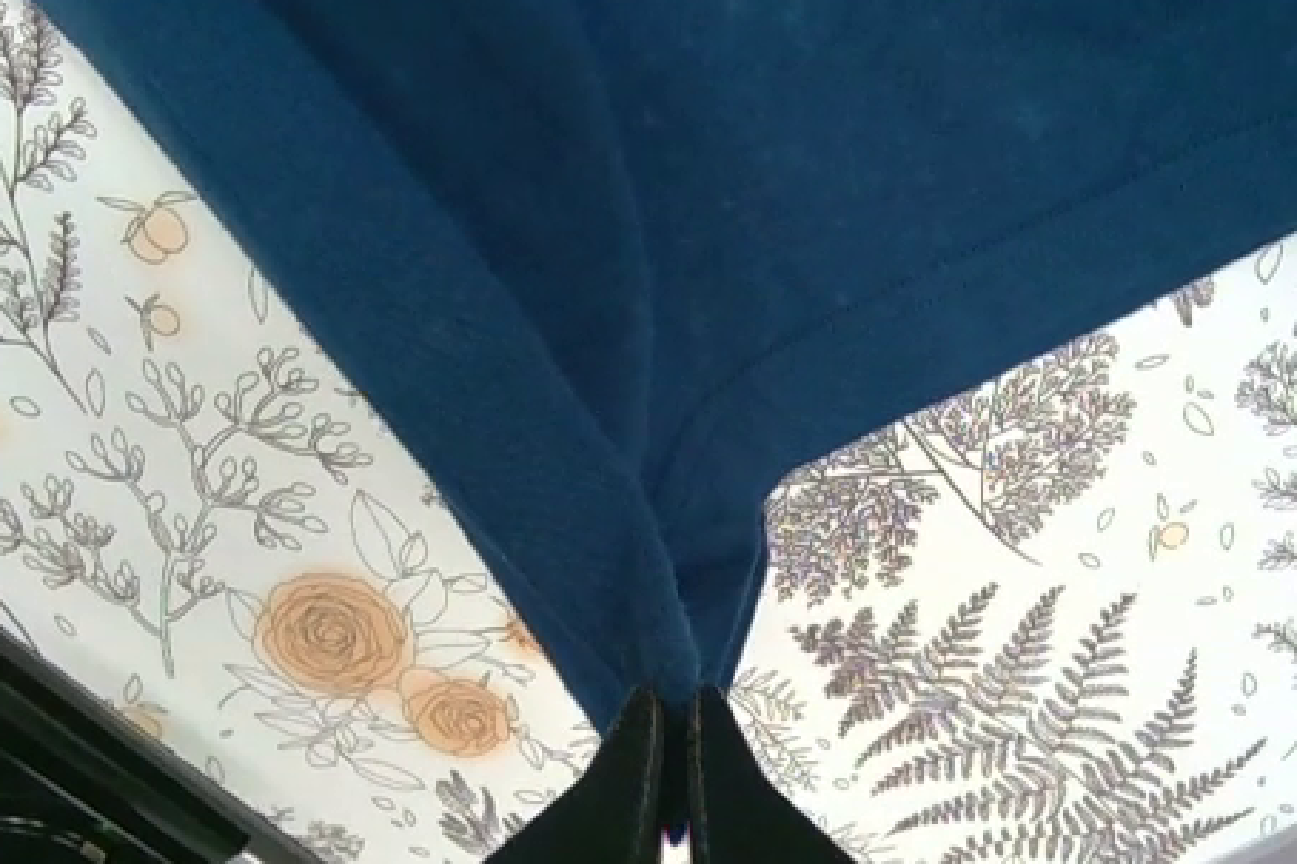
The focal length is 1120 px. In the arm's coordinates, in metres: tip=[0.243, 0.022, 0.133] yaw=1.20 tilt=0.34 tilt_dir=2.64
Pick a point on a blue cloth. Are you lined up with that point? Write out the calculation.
Blue cloth: pixel (659, 178)
Spot straight below the gripper: (661, 388)
Gap right in the picture ≈ 0.000 m
Gap up in the picture ≈ 0.043 m
Picture right, in the arm's axes = (cos(yaw), sin(yaw)) = (cos(1.20), sin(1.20)) = (0.362, 0.932)
Picture up, in the arm's axes = (-sin(yaw), cos(yaw)) = (-0.932, 0.362)
Move = gap right × picture right + gap up × picture up = 0.000 × (0.362, 0.932) + 0.043 × (-0.932, 0.362) = (-0.040, 0.016) m
Target = tip + move = (0.243, 0.022) + (-0.040, 0.016) = (0.203, 0.038) m
Distance to move = √((-0.040)² + 0.016²) = 0.043 m
Lined up (within 0.02 m)? 0.043 ≥ 0.02, so no
